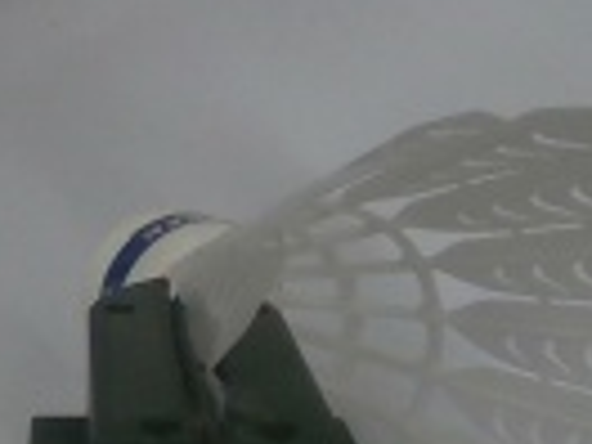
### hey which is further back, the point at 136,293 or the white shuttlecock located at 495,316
white shuttlecock located at 495,316

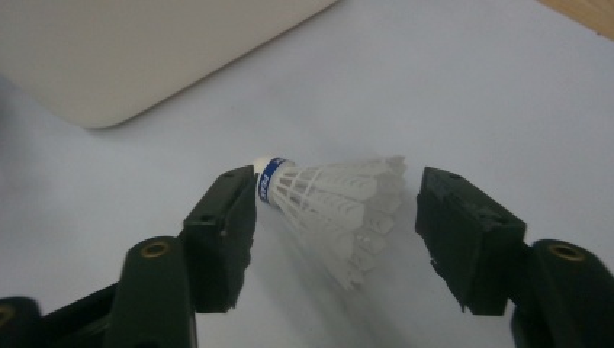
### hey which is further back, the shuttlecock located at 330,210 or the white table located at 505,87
white table

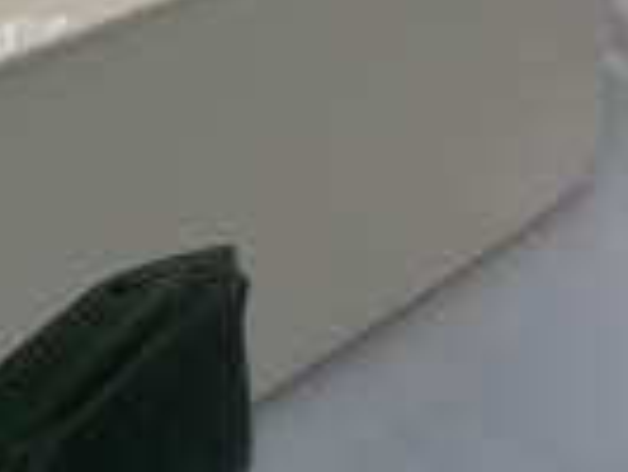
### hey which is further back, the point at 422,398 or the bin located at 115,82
point at 422,398

